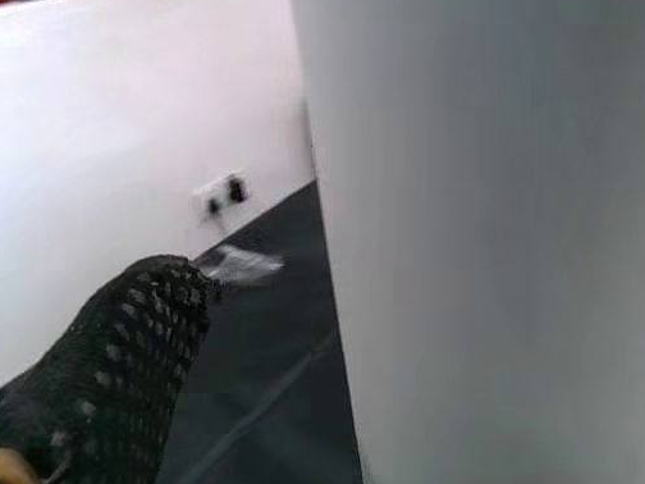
Q: Which one is more distant from the lens: the point at (588, 314) or the point at (271, 475)?
A: point at (271, 475)
Q: So how far away from us is the point at (122, 444) in this picture? Measure in meters. Just the number.
A: 0.063
Q: Does the point at (342, 87) appear closer to the camera than the point at (193, 305) in this picture? Write 1 for yes and 0 for no.
A: 1
